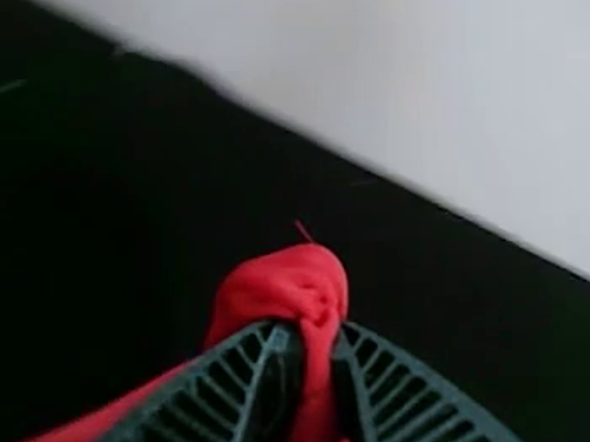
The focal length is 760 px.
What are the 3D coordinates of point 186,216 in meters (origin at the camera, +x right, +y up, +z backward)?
(-0.062, 0.002, -0.445)

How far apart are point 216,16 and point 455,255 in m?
0.207

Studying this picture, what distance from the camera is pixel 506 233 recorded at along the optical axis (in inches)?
17.98

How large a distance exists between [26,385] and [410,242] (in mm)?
220

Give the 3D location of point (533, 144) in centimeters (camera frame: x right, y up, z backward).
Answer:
(14.3, 4.6, -44.5)

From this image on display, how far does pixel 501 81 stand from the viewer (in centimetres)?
44.3

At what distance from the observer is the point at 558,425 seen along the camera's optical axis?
15.47 inches

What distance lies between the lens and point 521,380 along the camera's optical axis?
1.334ft

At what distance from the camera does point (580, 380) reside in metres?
0.410

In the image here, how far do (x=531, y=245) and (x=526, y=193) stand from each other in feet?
0.106

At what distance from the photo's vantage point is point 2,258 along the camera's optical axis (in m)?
0.416

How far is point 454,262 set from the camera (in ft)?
1.475

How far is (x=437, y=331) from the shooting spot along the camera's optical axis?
1.376 feet

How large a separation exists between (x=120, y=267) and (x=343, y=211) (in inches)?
5.21

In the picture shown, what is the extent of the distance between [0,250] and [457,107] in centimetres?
26.7

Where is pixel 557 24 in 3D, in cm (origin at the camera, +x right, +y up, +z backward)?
(15.3, 11.5, -43.2)

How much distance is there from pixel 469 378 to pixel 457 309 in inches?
1.69

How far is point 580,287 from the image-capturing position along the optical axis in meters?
0.449
